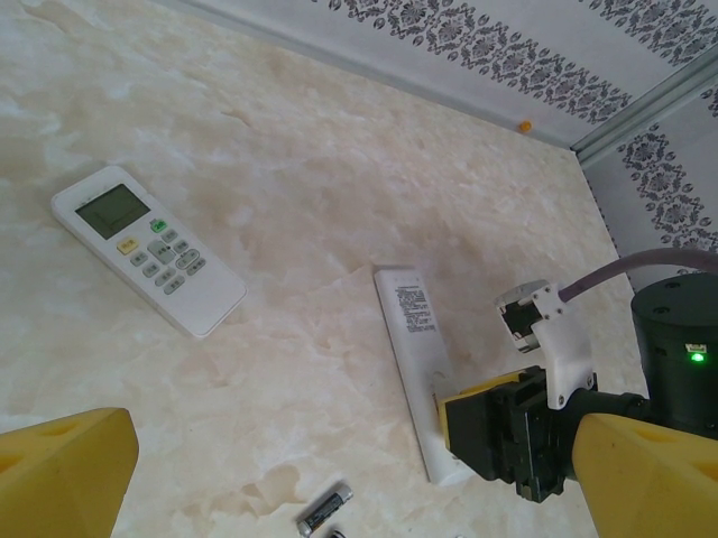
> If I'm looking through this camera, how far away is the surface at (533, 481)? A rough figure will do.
26 cm
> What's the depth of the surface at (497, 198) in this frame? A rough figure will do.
57 cm
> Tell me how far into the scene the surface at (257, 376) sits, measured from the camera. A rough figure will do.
31 cm
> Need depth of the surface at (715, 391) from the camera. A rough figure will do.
19 cm
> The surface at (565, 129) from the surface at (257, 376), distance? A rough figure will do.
70 cm
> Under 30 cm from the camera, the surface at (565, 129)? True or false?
false
